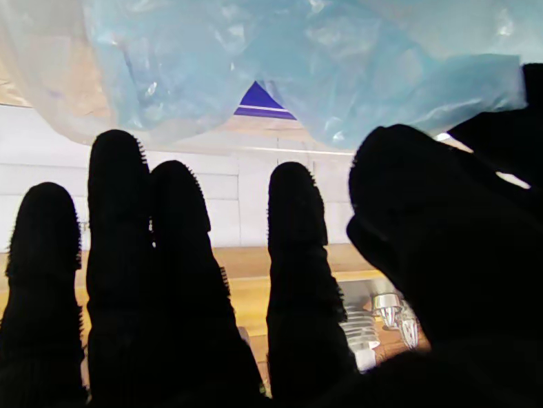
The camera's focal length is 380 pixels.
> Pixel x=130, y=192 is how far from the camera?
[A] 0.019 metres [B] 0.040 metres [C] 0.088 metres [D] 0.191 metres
[C] 0.088 metres
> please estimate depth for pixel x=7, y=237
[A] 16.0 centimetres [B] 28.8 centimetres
[B] 28.8 centimetres
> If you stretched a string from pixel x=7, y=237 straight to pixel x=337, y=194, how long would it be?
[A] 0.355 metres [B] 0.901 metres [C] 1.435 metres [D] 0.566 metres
[A] 0.355 metres
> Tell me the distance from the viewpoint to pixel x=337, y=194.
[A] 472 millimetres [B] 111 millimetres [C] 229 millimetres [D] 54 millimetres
[A] 472 millimetres
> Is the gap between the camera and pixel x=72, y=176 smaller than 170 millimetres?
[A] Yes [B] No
[B] No
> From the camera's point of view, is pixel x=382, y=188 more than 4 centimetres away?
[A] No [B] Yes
[B] Yes
